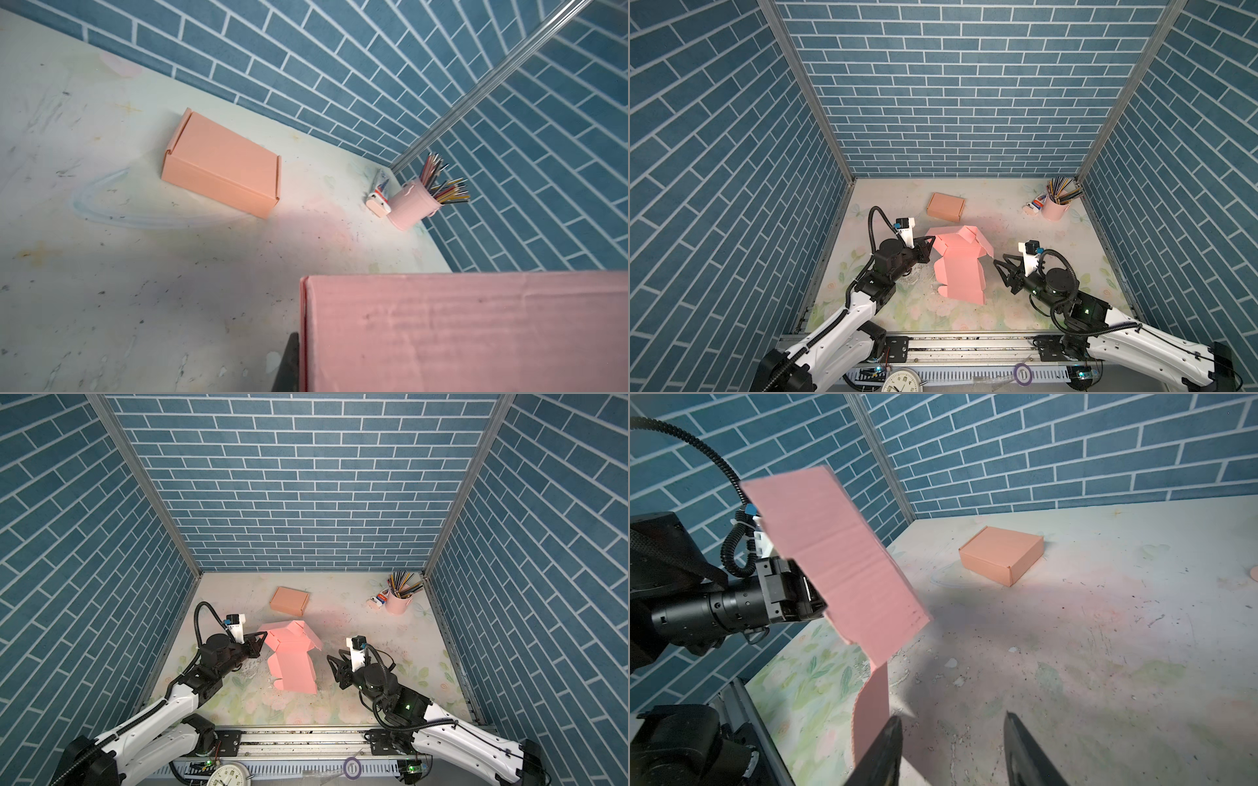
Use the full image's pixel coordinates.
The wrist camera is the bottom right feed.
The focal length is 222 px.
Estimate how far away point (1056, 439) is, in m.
0.497
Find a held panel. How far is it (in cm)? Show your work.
Position in the image: (833, 556)
Edge pixels: (807, 576), (872, 531)
Apparent span = sqrt((872 - 807)^2 + (576 - 531)^2) = 79 px
Actual span ≈ 4.1 cm
Distance = focal length * actual span / apparent span = 222 * 4.1 / 79 = 11.5 cm
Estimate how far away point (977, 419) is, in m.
0.558
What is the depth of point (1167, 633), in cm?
28.2
